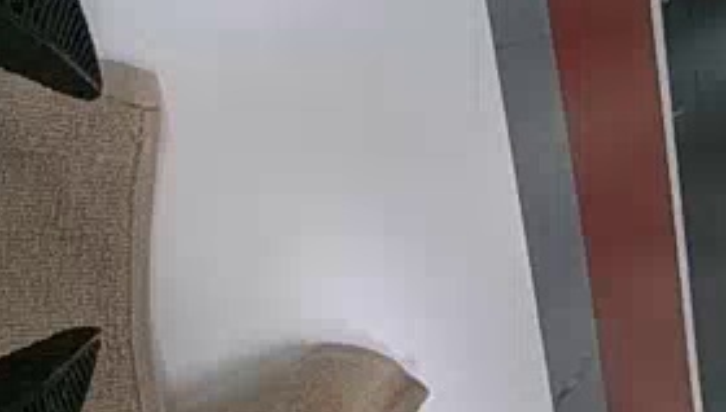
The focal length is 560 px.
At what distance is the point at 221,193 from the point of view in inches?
10.10

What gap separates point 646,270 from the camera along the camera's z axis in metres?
2.554

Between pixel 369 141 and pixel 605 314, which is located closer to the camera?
pixel 369 141

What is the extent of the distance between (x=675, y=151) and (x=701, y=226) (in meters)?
0.521

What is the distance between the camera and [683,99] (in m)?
2.805

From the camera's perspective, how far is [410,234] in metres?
0.338

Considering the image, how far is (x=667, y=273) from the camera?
271.6cm

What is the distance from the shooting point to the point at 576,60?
83.22 inches

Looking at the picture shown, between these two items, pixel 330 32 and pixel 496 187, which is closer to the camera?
pixel 330 32

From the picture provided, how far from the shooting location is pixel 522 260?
413 mm

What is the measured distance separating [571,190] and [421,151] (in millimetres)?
1895

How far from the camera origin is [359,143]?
31.1cm

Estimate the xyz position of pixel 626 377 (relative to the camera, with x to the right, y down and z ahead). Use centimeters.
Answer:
(109.3, 71.7, 243.6)

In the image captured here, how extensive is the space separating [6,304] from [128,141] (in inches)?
3.03

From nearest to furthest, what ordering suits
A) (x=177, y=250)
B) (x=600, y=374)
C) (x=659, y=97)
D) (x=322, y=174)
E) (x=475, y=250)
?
(x=177, y=250)
(x=322, y=174)
(x=475, y=250)
(x=600, y=374)
(x=659, y=97)

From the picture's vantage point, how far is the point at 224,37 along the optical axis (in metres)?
0.256

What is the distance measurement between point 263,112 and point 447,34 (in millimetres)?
145

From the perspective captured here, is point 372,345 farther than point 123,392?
Yes

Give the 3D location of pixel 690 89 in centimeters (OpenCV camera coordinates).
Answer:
(158.2, -56.6, 287.0)

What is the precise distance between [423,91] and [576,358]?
2.042 metres

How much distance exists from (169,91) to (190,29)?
30 millimetres

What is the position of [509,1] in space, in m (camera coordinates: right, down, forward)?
(0.454, -0.642, 1.810)

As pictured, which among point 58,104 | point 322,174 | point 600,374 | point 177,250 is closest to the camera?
point 58,104
